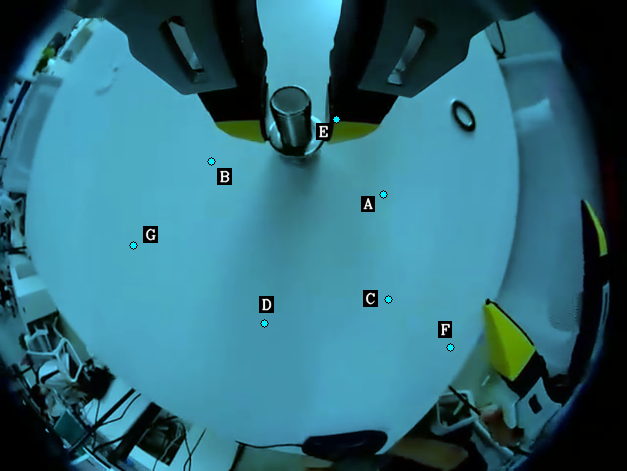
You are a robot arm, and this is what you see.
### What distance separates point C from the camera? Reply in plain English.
Close to 152 mm.

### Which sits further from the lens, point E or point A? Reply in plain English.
Point A is the more distant one.

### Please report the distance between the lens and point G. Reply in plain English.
Roughly 151 mm from the viewpoint.

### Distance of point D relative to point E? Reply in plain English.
approx 150 mm

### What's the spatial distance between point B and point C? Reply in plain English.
Around 179 mm.

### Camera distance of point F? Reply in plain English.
It's 156 mm away.

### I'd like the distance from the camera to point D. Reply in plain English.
About 154 mm from the camera.

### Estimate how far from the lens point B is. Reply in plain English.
145 mm.

